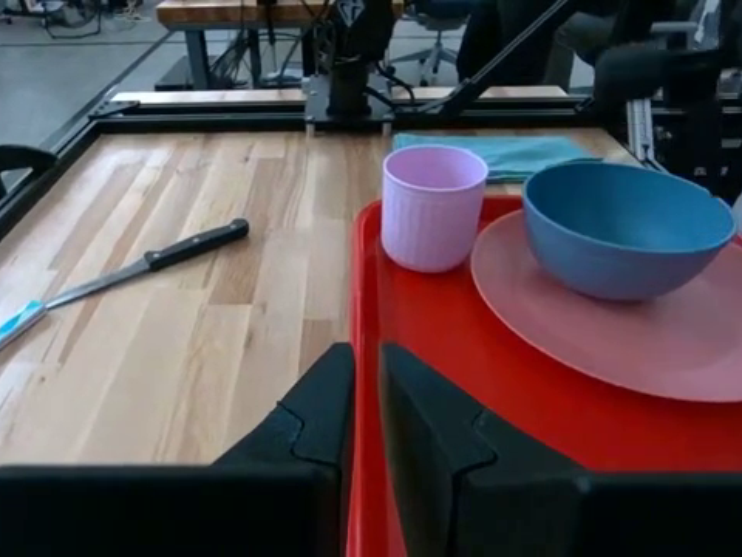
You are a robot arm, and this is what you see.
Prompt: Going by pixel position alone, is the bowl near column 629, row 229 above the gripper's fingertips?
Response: Yes.

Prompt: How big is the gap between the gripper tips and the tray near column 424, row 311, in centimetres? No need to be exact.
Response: About 31 centimetres.

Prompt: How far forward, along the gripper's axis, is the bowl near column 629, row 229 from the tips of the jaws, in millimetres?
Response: About 345 millimetres.

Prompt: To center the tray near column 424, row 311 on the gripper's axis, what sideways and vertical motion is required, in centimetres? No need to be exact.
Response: Right by 7 centimetres, down by 11 centimetres.

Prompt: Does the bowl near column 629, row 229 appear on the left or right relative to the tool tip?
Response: Right.

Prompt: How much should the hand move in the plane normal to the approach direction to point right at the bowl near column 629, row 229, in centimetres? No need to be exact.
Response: Right by 26 centimetres, down by 5 centimetres.

